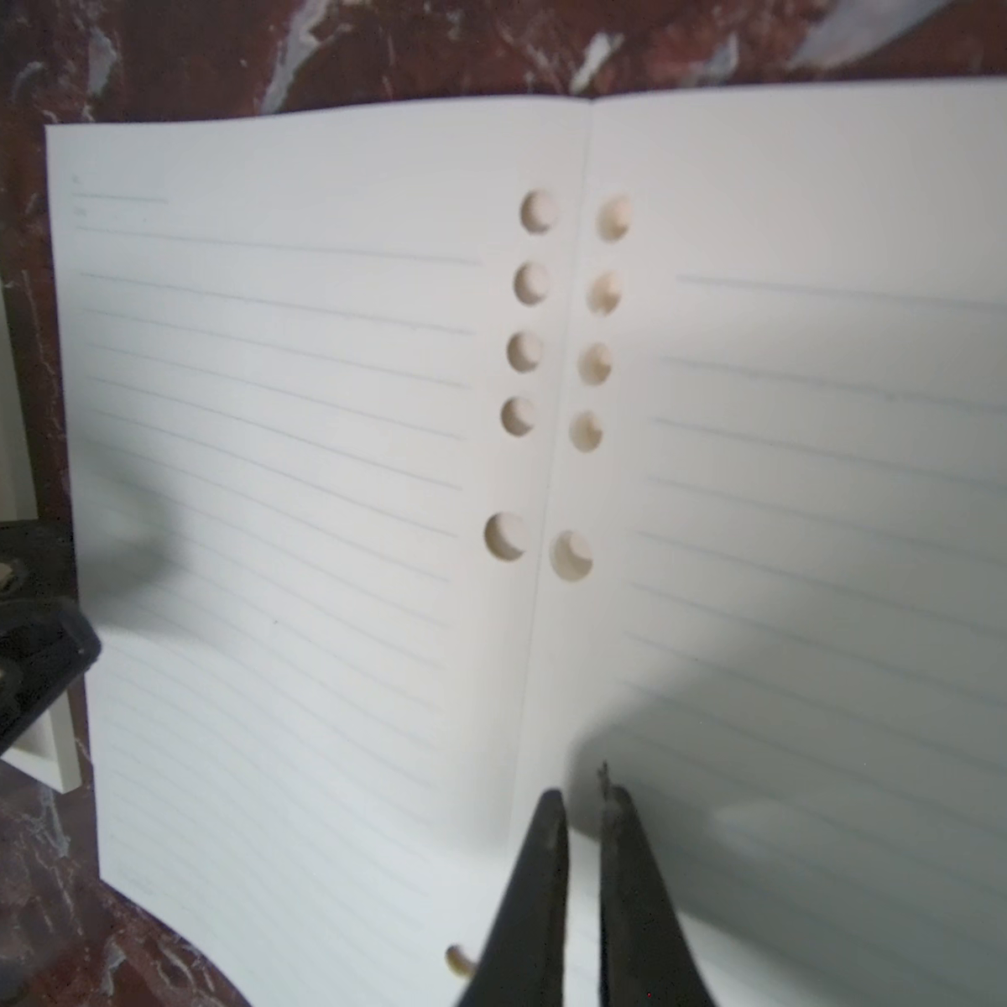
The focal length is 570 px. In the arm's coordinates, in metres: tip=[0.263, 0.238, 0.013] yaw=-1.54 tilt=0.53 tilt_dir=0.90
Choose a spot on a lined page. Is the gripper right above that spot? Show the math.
Lined page: pixel (972, 641)
Going straight down, the gripper lands at: (597, 799)
Error right in the picture ≈ 0.052 m
Error up in the picture ≈ 0.036 m
Picture right, in the arm's axes = (cos(yaw), sin(yaw)) = (cos(-1.54), sin(-1.54)) = (0.031, -1.000)
Picture up, in the arm's axes = (-sin(yaw), cos(yaw)) = (1.000, 0.031)
Move = error right × picture right + error up × picture up = 0.052 × (0.031, -1.000) + 0.036 × (1.000, 0.031) = (0.038, -0.051) m
Goal = tip + move = (0.263, 0.238) + (0.038, -0.051) = (0.301, 0.187) m
Distance to move = √(0.038² + (-0.051)²) = 0.064 m
Lined up (within 0.02 m)? 0.064 ≥ 0.02, so no
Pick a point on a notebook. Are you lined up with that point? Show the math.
Notebook: pixel (815, 452)
Going straight down, the gripper lands at: (597, 799)
Error right in the picture ≈ 0.033 m
Error up in the picture ≈ 0.058 m
Picture right, in the arm's axes = (cos(yaw), sin(yaw)) = (cos(-1.54), sin(-1.54)) = (0.031, -1.000)
Picture up, in the arm's axes = (-sin(yaw), cos(yaw)) = (1.000, 0.031)
Move = error right × picture right + error up × picture up = 0.033 × (0.031, -1.000) + 0.058 × (1.000, 0.031) = (0.059, -0.031) m
Goal = tip + move = (0.263, 0.238) + (0.059, -0.031) = (0.322, 0.207) m
Distance to move = √(0.059² + (-0.031)²) = 0.067 m
Lined up (within 0.02 m)? 0.067 ≥ 0.02, so no
